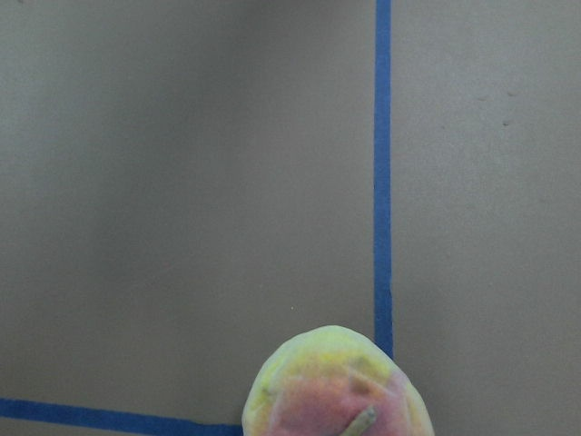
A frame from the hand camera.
Prompt: camera distance: the spot at pixel [7, 144] less than the spot at pixel [418, 344]? True or false?
Response: false

